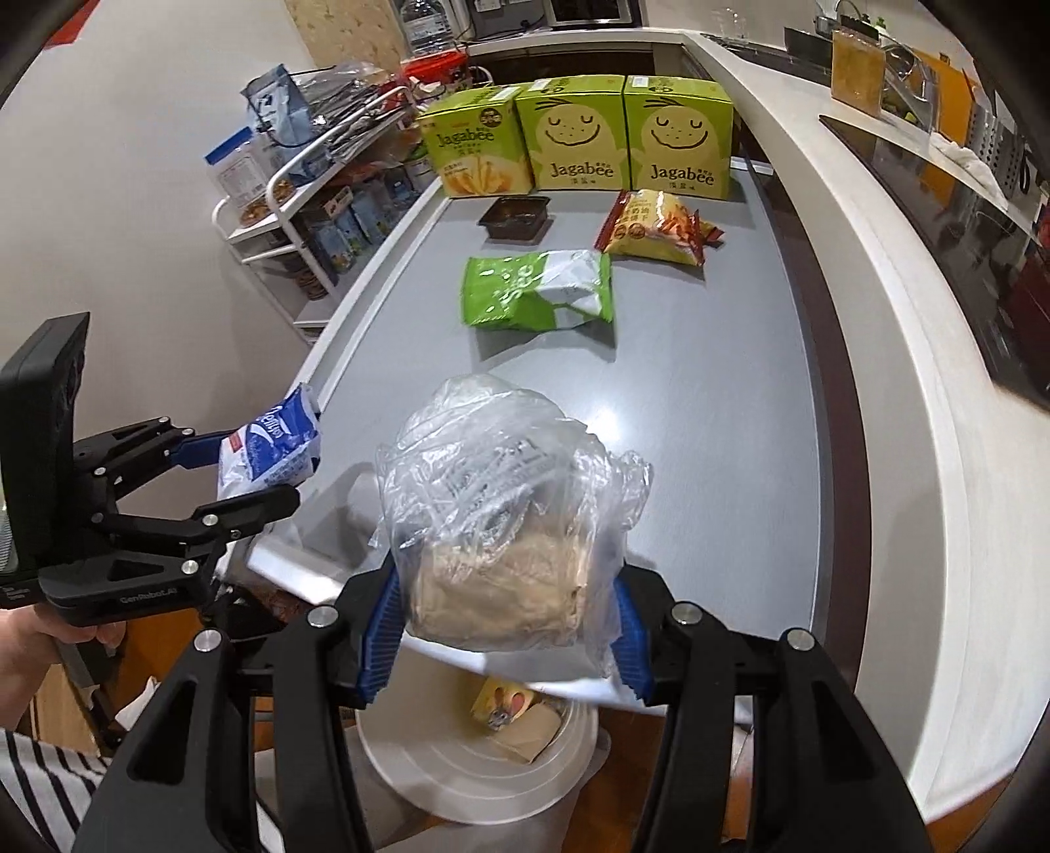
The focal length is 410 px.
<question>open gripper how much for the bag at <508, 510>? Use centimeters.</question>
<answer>That'd be about 7.0 centimeters.</answer>
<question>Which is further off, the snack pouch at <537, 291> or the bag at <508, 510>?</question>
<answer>the snack pouch</answer>
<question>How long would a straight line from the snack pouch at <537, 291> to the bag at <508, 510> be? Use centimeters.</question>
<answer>Approximately 19.0 centimeters.</answer>
